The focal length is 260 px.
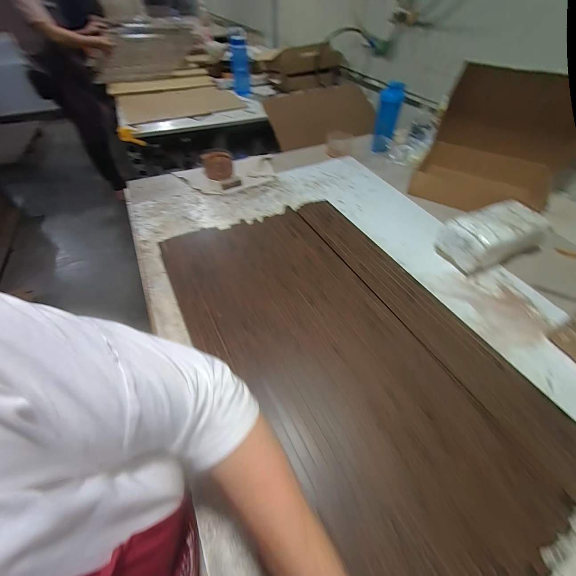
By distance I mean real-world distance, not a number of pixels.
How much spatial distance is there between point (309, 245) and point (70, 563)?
60.3 centimetres

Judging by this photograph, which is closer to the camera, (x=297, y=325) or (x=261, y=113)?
(x=297, y=325)

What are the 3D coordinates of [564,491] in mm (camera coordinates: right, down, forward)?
(368, 271, 347)

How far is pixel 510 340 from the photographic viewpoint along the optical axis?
0.550 meters

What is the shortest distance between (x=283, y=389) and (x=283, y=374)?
2.5 centimetres

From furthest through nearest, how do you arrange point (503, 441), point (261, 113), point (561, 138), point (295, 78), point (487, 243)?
point (295, 78) → point (261, 113) → point (561, 138) → point (487, 243) → point (503, 441)

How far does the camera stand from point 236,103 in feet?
5.339

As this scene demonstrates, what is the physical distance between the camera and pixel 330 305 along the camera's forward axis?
0.533 m

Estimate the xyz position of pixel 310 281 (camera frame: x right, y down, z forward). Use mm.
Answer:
(49, -15, 573)

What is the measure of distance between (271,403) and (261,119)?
1695mm

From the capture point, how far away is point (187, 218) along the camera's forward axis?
812 millimetres

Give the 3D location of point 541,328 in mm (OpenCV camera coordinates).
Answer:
(546, 88, 562)

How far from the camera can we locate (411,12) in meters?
1.118

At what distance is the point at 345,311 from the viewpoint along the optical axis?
52.1 centimetres

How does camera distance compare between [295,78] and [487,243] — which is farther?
[295,78]

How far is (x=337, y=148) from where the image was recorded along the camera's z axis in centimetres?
112.6

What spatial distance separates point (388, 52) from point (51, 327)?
6.115 feet

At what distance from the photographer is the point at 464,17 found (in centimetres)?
104.7

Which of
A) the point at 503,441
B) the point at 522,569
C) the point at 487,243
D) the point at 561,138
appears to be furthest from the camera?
the point at 561,138

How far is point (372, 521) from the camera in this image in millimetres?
317

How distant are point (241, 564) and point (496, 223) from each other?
792 millimetres

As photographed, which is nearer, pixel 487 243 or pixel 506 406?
pixel 506 406

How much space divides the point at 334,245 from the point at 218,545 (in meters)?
0.579
